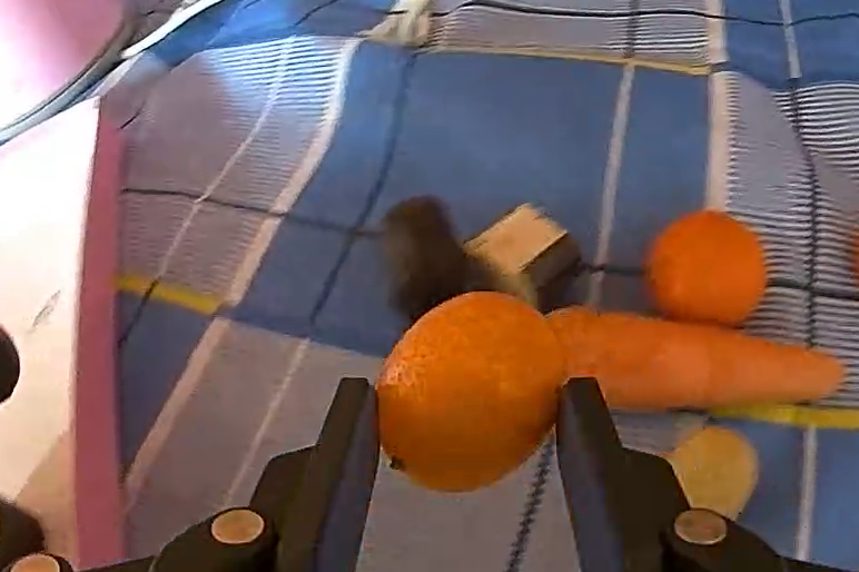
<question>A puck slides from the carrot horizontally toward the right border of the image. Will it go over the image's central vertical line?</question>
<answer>no</answer>
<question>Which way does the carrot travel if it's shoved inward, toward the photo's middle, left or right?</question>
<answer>left</answer>
